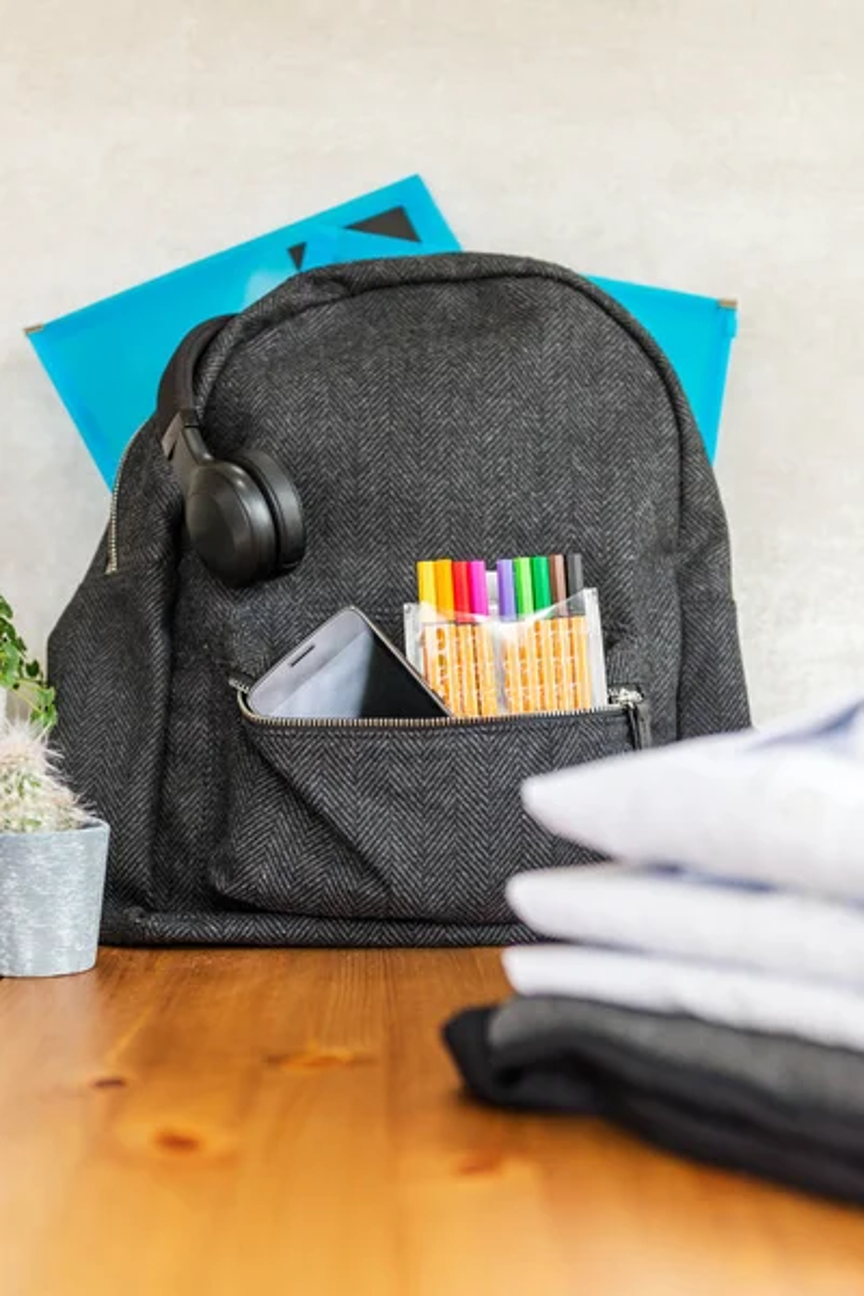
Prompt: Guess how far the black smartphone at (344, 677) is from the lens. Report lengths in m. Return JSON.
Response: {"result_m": 1.41}

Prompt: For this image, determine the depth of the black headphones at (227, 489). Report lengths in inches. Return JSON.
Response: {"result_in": 54}

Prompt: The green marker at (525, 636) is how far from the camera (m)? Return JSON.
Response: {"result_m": 1.41}

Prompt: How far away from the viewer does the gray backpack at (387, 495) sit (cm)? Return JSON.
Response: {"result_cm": 147}

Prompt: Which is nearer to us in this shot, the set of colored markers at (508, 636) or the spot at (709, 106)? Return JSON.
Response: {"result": "set of colored markers at (508, 636)"}

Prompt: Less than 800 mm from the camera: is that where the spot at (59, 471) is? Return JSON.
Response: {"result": false}

